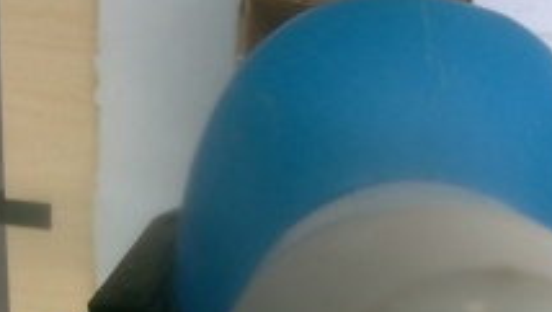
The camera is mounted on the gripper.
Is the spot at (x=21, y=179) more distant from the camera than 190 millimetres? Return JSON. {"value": true}
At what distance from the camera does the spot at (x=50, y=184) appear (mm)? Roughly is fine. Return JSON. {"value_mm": 457}
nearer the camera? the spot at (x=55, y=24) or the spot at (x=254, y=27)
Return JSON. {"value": "spot at (x=254, y=27)"}
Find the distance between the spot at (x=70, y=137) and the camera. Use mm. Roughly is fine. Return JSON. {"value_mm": 451}
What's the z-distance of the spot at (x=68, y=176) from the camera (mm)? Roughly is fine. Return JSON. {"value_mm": 454}
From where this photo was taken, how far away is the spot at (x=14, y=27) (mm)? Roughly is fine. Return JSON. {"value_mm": 449}
